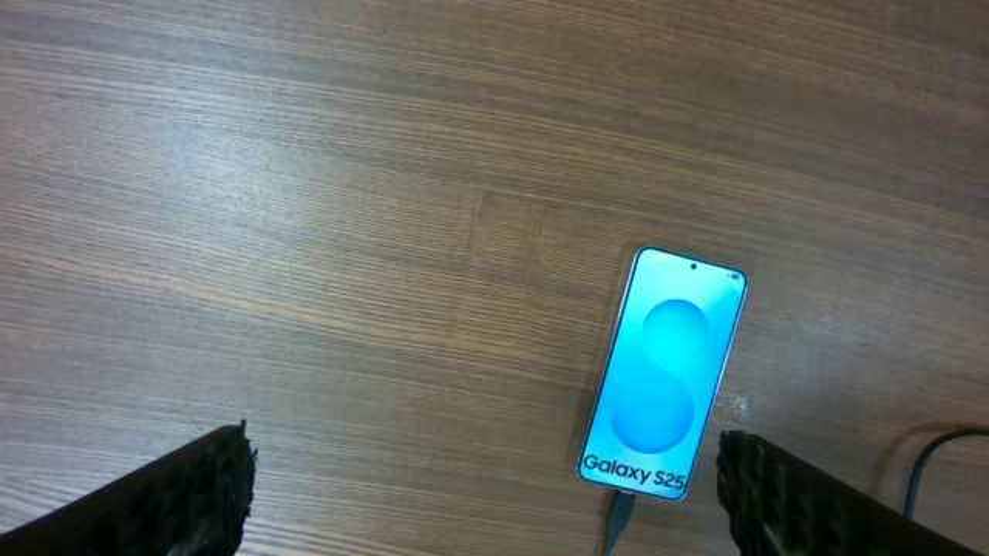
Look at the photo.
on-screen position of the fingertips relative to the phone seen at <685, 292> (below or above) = below
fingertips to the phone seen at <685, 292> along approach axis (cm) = 19
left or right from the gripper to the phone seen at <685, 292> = right
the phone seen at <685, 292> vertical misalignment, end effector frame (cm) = down 7
